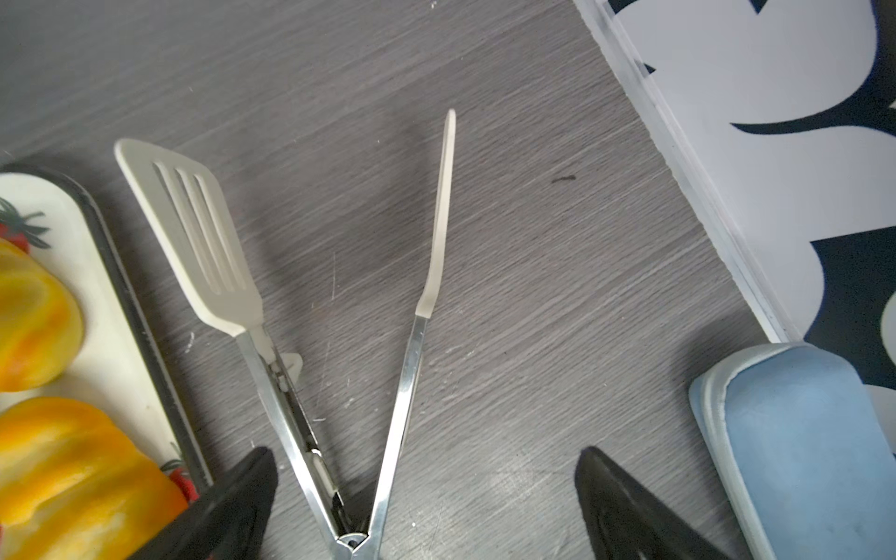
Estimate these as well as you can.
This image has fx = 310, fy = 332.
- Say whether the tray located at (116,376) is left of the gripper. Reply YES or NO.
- YES
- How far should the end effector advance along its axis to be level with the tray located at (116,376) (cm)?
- Roughly 7.9 cm
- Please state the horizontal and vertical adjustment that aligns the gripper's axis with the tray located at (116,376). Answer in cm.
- Left: 17.7 cm, down: 3.9 cm
